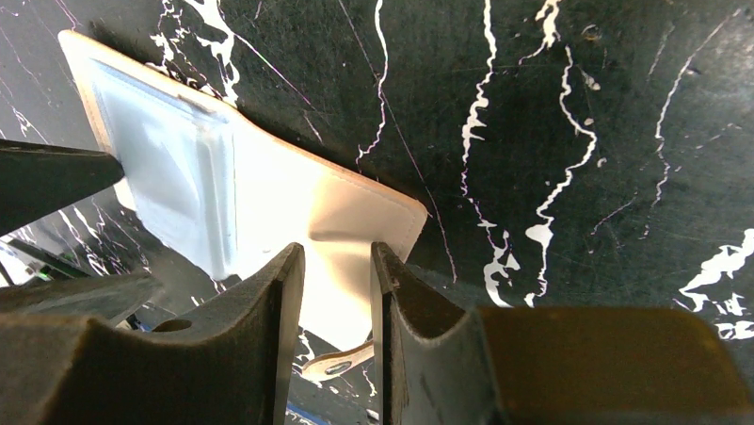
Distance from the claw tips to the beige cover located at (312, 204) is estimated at 19 millimeters.
